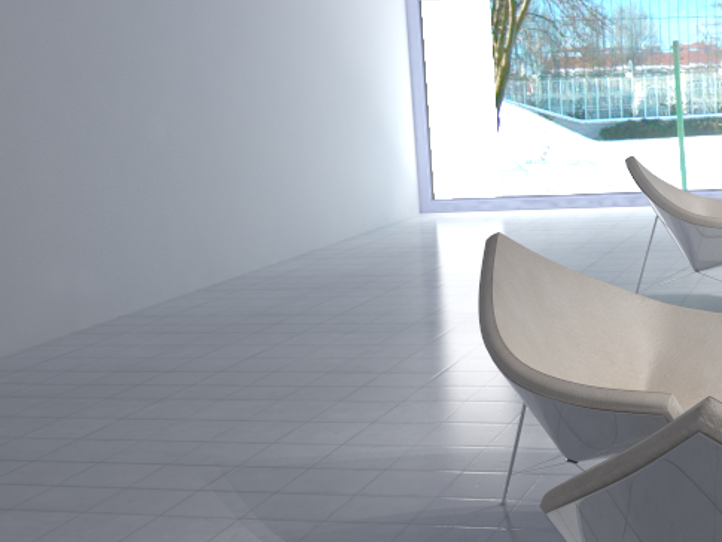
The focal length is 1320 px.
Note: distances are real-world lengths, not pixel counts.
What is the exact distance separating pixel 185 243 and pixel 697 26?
21.0 feet

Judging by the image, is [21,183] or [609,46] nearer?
[21,183]

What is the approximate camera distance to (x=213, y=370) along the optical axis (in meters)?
5.78

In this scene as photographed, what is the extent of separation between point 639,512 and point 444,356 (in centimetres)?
391

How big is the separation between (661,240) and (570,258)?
0.90m

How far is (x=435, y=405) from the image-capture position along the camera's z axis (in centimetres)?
481

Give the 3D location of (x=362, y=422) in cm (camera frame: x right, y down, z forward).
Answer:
(1, 53, 467)

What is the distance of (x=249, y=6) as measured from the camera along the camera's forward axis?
8923 mm

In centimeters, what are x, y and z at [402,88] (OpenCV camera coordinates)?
(37, -160, 1160)

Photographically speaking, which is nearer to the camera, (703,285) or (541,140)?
(703,285)

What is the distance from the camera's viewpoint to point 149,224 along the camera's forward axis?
25.4 ft

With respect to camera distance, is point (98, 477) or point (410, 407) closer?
point (98, 477)

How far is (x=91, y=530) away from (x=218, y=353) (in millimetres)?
2416

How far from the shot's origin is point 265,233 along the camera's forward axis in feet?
29.8

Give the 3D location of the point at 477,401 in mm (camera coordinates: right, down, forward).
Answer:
(426, 478, 4825)

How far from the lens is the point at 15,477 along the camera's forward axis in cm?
436

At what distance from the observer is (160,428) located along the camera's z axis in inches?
190

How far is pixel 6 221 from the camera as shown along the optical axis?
655 cm

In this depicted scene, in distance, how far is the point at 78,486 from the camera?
4.19 meters

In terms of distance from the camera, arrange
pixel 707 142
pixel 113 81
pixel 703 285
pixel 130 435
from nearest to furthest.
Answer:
pixel 130 435, pixel 703 285, pixel 113 81, pixel 707 142

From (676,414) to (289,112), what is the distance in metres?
6.92

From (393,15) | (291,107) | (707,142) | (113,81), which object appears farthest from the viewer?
(707,142)

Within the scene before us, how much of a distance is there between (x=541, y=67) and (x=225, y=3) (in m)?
5.12
